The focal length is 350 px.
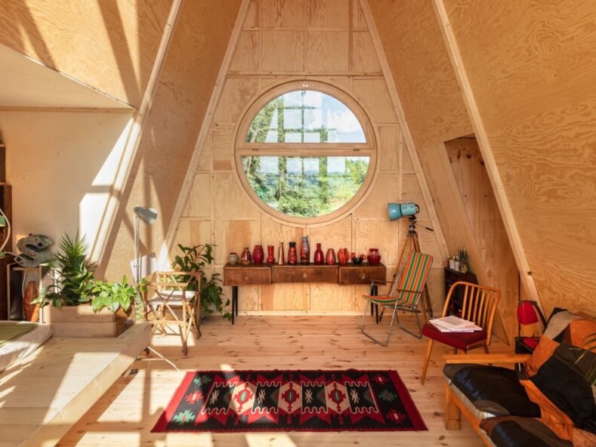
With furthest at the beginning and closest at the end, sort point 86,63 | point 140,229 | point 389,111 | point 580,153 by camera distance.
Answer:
point 389,111, point 140,229, point 86,63, point 580,153

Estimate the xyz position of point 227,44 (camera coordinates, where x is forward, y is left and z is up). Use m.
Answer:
(4.77, 0.94, 2.41)

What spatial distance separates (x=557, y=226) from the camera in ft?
7.72

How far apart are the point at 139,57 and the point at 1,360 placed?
7.96ft

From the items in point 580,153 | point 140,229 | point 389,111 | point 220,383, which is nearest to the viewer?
point 580,153

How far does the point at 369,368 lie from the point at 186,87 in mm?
3543

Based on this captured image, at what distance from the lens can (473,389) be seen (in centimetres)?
223

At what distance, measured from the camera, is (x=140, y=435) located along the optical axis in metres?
2.52

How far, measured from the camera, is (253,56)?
4.86 meters

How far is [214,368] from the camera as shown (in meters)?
3.45

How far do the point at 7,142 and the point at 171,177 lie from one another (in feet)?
5.27

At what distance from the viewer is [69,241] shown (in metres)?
3.13

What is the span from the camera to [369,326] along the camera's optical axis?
4.57 meters

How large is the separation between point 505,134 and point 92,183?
3462 mm

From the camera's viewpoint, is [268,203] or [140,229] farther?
[268,203]

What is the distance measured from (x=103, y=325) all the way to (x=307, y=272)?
2417 millimetres

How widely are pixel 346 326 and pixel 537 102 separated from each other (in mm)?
3329

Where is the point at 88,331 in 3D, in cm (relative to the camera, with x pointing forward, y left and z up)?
(295, 173, -90)

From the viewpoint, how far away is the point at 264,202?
197 inches

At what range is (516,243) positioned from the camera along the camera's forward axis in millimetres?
2861

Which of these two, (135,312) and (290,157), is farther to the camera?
(290,157)

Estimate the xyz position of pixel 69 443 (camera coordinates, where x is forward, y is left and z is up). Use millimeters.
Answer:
(2430, 1556, -1499)

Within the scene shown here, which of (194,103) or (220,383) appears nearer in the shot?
(220,383)
